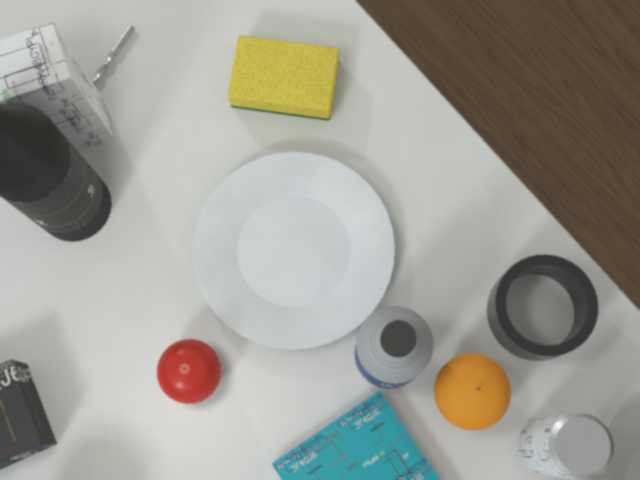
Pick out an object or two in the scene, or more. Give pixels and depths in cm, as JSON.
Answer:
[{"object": "bottle", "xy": [393, 347], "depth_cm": 74.9}]

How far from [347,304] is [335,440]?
0.428 ft

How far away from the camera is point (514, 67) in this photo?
1.66 m

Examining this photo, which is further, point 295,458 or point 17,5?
point 17,5

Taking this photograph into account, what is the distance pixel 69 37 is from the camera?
0.96 m

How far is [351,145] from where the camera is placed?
933 mm

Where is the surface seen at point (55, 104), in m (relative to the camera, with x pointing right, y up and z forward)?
(-0.239, 0.122, 0.817)

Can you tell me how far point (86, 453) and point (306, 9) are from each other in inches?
19.97

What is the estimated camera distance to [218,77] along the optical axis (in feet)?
3.12

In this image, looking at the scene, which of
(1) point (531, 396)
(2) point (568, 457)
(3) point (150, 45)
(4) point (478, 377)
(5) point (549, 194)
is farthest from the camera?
(5) point (549, 194)

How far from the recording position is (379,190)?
922 millimetres

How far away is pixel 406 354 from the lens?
0.75 m

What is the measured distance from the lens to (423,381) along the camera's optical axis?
34.57 inches

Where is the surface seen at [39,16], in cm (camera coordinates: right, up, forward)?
(-30.0, 23.9, 96.9)

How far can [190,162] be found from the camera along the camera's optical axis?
93.1cm

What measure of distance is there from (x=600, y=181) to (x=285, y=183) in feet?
2.87

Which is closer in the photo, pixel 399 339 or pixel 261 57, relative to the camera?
pixel 399 339

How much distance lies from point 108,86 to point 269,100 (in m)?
0.18
